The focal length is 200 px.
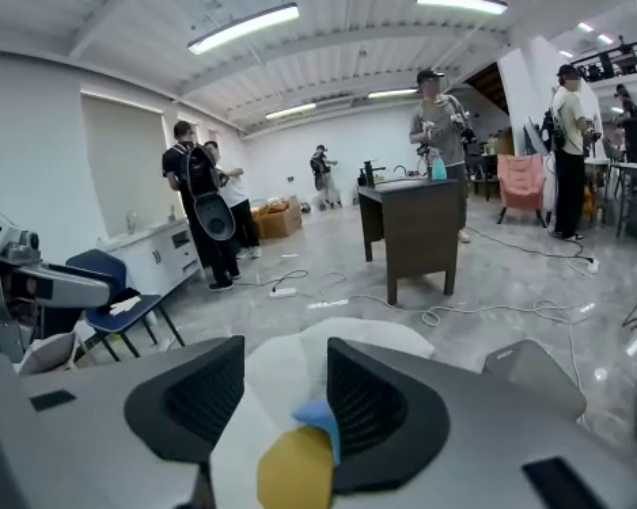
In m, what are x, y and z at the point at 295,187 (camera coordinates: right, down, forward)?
(-0.567, -1.700, 5.044)

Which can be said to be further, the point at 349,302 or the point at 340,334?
the point at 349,302

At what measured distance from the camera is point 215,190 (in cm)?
164.0

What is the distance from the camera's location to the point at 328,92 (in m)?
3.583

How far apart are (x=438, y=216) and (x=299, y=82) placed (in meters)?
3.938

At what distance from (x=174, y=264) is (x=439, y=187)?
7.552ft

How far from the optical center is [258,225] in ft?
11.030

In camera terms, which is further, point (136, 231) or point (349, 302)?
point (136, 231)

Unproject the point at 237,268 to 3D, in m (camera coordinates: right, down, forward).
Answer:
(-0.865, 0.153, 2.080)

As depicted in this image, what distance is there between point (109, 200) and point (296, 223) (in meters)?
2.917

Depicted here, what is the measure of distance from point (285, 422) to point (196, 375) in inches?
28.46

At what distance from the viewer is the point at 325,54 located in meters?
2.458

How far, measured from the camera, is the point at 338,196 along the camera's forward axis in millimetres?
5052

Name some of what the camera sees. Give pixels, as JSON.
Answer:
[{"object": "bin", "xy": [533, 369]}, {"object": "yellow pillow", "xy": [295, 481]}]

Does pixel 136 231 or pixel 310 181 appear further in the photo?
pixel 310 181

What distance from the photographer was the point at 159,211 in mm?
2189

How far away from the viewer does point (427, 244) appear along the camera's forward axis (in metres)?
1.171

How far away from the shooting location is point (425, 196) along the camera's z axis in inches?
41.74
